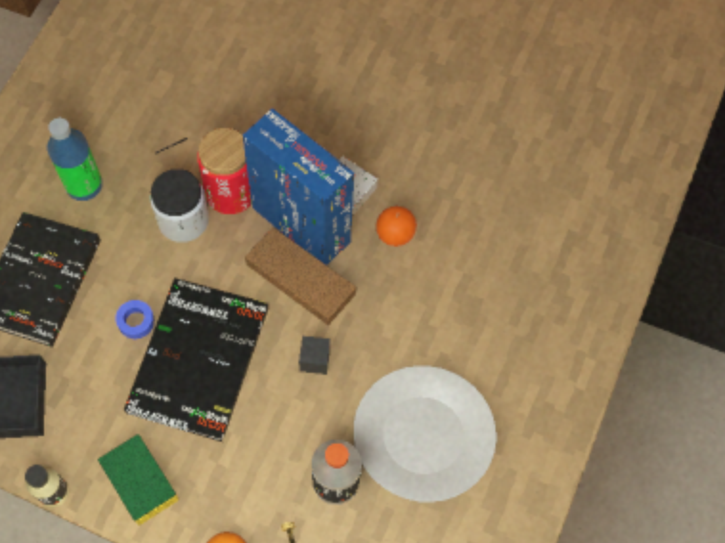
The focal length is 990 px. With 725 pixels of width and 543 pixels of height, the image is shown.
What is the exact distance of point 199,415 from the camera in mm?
1415

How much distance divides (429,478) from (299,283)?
1.141 ft

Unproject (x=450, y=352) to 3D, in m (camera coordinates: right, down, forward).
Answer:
(0.130, 0.122, 1.488)

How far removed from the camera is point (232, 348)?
1.462 meters

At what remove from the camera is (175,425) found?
4.616 feet

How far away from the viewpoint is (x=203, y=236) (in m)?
1.559

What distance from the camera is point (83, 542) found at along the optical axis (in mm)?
2228

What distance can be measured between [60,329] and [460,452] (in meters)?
0.627

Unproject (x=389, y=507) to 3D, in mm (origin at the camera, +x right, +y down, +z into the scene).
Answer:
(38, 332, 1384)

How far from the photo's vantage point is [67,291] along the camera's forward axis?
4.875ft

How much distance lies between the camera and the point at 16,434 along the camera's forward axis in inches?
54.84

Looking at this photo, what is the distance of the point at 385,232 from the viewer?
4.991 feet

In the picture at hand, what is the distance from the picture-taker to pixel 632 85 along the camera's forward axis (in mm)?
1703

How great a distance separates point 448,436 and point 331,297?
0.268 metres

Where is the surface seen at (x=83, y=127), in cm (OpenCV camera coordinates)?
(-46.7, -24.2, 164.0)
